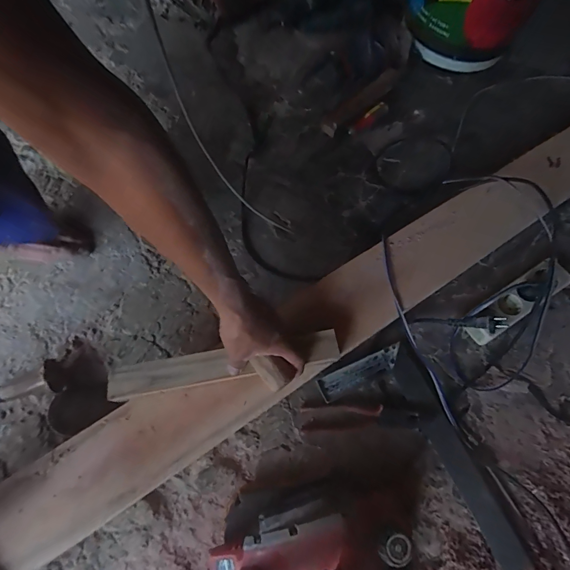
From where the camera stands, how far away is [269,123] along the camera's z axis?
89.3 cm

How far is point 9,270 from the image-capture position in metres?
0.718

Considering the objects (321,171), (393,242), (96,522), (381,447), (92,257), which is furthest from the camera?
(321,171)

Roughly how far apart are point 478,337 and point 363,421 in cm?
23.9

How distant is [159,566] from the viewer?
0.535m

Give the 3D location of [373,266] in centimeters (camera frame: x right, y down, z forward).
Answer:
(14.7, -3.0, 62.8)

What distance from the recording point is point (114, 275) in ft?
2.326

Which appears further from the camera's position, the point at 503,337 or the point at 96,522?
the point at 503,337

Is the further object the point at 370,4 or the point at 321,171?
the point at 370,4

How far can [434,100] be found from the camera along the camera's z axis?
2.907 feet

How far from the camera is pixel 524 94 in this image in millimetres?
915

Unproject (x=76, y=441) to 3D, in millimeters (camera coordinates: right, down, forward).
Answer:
(-293, 221, 534)

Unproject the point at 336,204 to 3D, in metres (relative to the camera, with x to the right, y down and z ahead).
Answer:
(0.105, -0.165, 0.773)

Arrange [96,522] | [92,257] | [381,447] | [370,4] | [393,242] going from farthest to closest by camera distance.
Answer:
[370,4] → [92,257] → [393,242] → [381,447] → [96,522]

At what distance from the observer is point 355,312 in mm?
603

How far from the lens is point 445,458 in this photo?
56.8cm

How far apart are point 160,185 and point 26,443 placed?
1.786 feet

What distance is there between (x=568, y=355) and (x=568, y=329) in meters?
0.047

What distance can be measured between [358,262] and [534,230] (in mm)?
374

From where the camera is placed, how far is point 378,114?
852mm

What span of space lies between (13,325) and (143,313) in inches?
9.26

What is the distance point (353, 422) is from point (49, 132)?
20.63 inches

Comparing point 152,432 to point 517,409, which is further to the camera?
point 517,409
